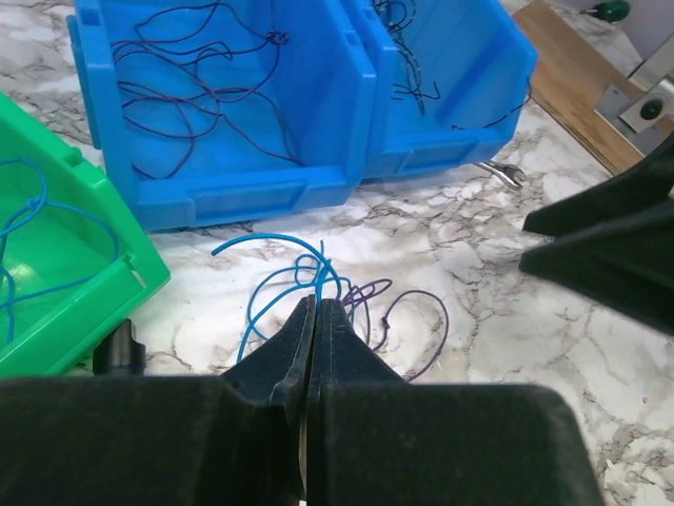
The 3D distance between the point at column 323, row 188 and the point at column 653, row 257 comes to 7.3 in.
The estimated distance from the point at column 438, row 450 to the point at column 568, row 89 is 25.3 in.
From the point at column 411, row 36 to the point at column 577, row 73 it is 12.2 in.
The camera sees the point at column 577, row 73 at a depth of 22.7 in.
